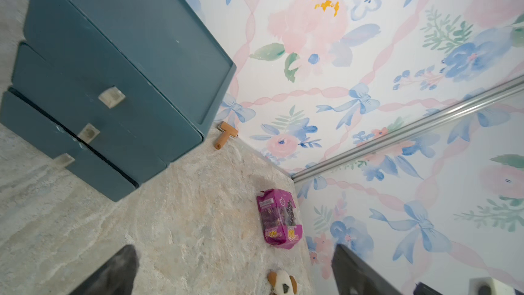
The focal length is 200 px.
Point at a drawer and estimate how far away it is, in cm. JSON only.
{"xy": [20, 117], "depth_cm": 25.5}
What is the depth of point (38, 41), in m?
0.193
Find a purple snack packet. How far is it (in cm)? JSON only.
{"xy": [281, 231], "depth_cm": 57.2}
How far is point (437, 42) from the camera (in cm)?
54.2
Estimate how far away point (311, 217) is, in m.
0.867
